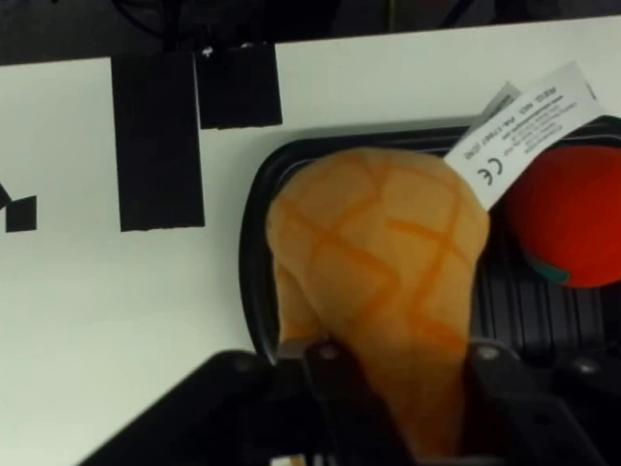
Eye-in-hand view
Prompt: Is the black tray at column 524, row 307 at less than 18 cm from the camera?
Response: No

Prompt: How much farther from the camera is the point at column 208, row 196 than the point at column 335, row 406?
Response: About 25.4 cm

Prompt: Does the gap between the lens and the point at column 487, row 94 exceed 20 cm?
Response: Yes

Prompt: Need depth of the point at column 559, row 337 from the camera.
Response: About 37.4 cm

Prompt: What depth would a depth sensor at the camera report for the point at column 551, row 221?
Response: About 31.7 cm

Prompt: Tell me the distance from the camera to the point at column 249, row 119.
Response: About 36.0 cm

Prompt: please estimate depth for the point at column 503, row 240
Response: About 37.4 cm

Prompt: Could you tell me how far apart the black tray at column 524, row 307 and the point at column 249, row 119 really are?
Response: About 20.5 cm

